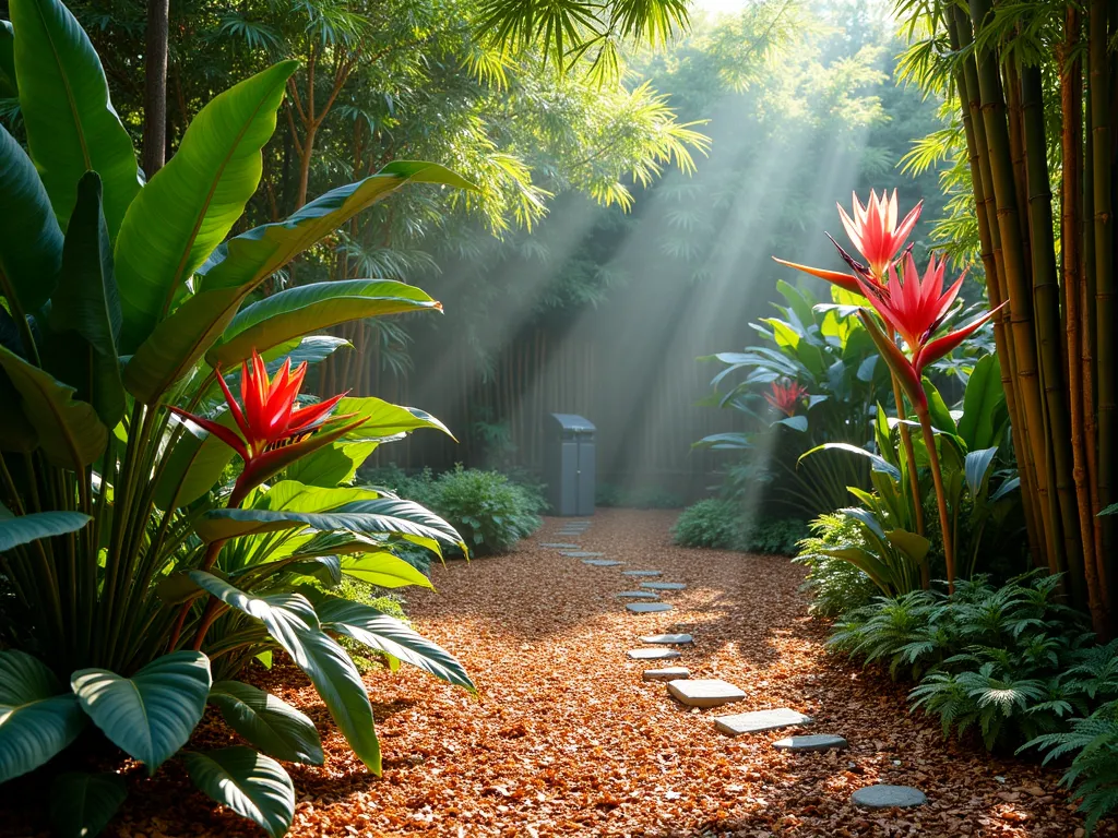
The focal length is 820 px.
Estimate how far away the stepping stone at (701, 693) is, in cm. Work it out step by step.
Edges: (669, 693), (745, 694)
Real span ~ 21.1 cm
Apparent span = sqrt((745 - 669)**2 + (694 - 693)**2) = 76 px
Distance = focal length * real span / apparent span = 820 * 21.1 / 76 = 227.7 cm
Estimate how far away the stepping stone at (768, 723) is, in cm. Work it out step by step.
Edges: (716, 727), (807, 715)
Real span ~ 23.0 cm
Apparent span = sqrt((807 - 716)**2 + (727 - 715)**2) = 92 px
Distance = focal length * real span / apparent span = 820 * 23.0 / 92 = 205.0 cm
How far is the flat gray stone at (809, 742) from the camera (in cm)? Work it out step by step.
Edges: (772, 745), (846, 740)
Real span ~ 16.9 cm
Apparent span = sqrt((846 - 772)**2 + (745 - 740)**2) = 74 px
Distance = focal length * real span / apparent span = 820 * 16.9 / 74 = 187.3 cm
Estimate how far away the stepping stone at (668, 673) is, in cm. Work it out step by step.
Edges: (642, 676), (689, 671)
Real span ~ 14.5 cm
Apparent span = sqrt((689 - 642)**2 + (676 - 671)**2) = 47 px
Distance = focal length * real span / apparent span = 820 * 14.5 / 47 = 253.0 cm
